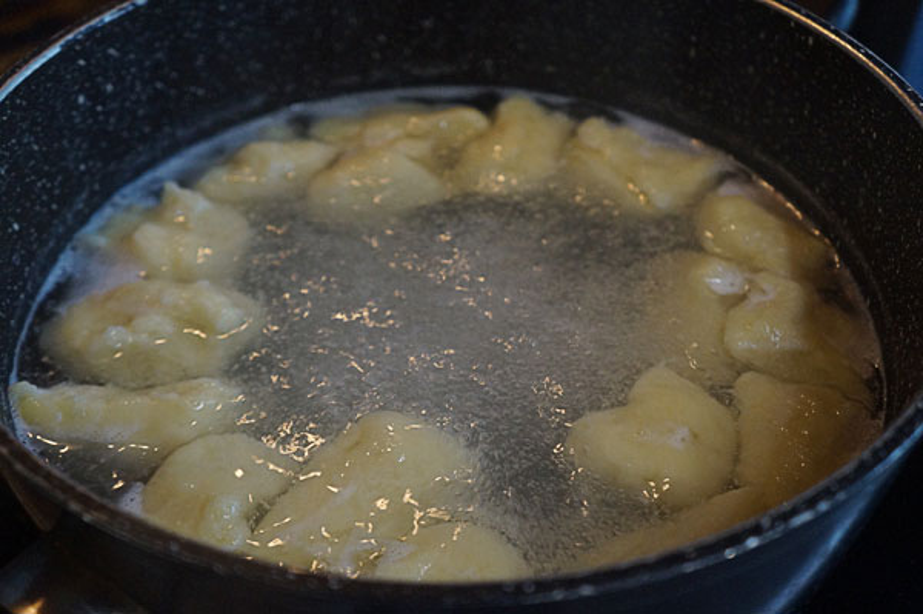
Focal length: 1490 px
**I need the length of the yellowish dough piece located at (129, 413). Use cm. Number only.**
6.0

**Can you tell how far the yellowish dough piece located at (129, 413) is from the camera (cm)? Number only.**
40.8

